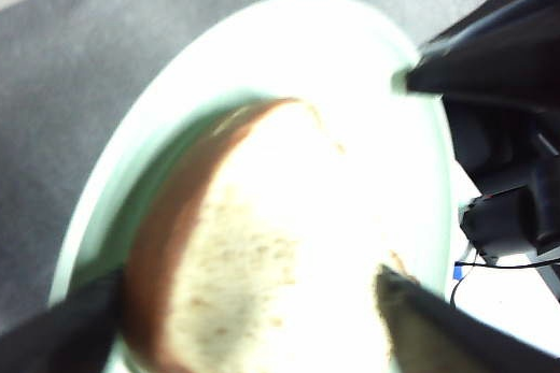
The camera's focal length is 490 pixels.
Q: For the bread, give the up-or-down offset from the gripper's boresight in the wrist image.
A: 0.7 cm down
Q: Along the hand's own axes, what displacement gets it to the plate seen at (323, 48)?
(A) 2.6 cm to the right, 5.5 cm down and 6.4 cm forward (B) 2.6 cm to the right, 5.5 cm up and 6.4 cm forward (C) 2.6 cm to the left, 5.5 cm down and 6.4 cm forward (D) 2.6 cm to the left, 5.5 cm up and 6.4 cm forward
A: B
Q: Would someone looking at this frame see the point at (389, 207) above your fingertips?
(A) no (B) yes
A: B
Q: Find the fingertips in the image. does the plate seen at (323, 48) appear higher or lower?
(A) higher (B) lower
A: A
